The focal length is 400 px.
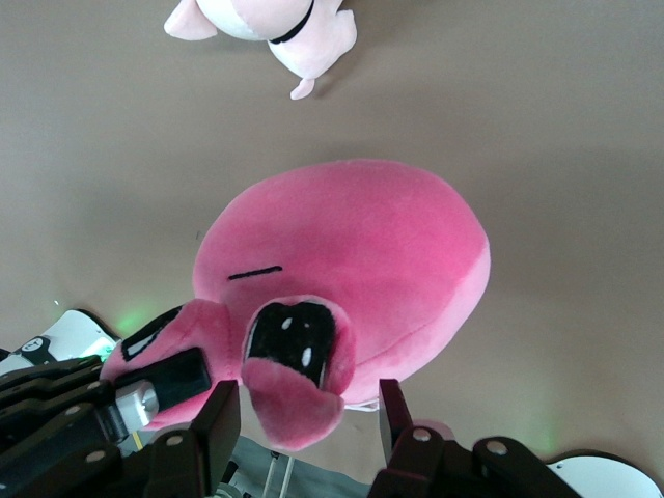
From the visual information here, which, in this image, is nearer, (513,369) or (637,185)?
(637,185)

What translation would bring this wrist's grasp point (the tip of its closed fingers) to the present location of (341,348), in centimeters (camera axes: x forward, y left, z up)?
(-2.2, -1.3, 2.5)

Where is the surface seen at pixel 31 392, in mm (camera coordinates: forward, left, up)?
(166, 126, -59)

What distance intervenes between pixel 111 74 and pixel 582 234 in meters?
0.69

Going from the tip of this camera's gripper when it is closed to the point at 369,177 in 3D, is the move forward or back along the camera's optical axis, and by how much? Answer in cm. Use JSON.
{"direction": "forward", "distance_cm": 3.8}

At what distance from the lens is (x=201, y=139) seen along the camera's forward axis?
0.60m

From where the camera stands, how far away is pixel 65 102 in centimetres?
66.5

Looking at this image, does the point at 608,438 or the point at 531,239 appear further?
the point at 608,438

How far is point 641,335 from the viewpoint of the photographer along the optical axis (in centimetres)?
48.6

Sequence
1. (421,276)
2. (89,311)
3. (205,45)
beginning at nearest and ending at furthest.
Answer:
(421,276), (205,45), (89,311)

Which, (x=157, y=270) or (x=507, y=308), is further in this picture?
(x=157, y=270)

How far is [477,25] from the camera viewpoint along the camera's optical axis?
1.328 feet

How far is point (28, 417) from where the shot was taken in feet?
0.49

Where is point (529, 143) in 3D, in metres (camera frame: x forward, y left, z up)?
(0.436, -0.213, 0.117)

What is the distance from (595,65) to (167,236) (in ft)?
2.17

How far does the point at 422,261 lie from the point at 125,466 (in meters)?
0.13

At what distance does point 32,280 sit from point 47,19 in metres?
0.64

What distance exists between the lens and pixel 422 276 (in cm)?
17.5

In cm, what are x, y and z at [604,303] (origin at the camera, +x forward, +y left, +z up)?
(48.4, -32.9, -6.4)

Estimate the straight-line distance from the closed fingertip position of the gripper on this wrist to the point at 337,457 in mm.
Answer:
763

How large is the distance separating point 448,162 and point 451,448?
1.351ft

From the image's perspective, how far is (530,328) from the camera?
0.54m

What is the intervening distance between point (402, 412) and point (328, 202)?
0.334 ft

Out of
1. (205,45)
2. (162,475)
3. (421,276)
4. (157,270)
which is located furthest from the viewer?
(157,270)

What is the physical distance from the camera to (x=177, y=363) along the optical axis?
15.0cm

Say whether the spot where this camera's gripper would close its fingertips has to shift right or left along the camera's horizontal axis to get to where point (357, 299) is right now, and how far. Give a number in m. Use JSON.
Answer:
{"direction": "right", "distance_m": 0.020}

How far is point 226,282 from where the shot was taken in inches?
7.33
